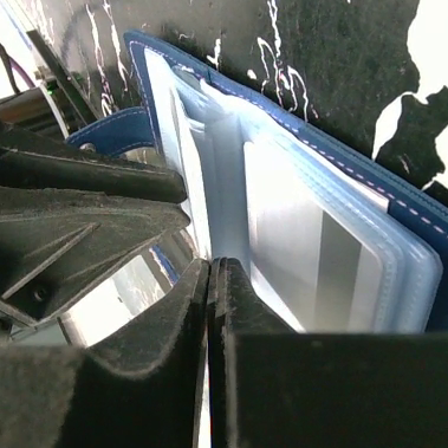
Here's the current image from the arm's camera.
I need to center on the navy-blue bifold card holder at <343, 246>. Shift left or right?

Right.

